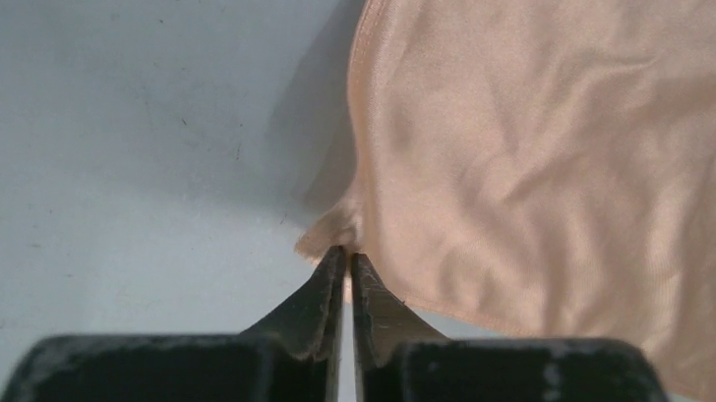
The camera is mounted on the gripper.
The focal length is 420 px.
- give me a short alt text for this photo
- robot gripper at the corner of a peach cloth
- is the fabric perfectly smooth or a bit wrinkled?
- a bit wrinkled
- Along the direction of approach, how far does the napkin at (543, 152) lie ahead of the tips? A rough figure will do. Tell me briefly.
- About 2 in.
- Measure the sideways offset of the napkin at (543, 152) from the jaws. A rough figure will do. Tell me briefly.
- I'd say 3 in to the right.
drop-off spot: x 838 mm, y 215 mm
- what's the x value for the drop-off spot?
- the x value for the drop-off spot is 838 mm.
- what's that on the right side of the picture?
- it's a piece of peach-coloured cloth.
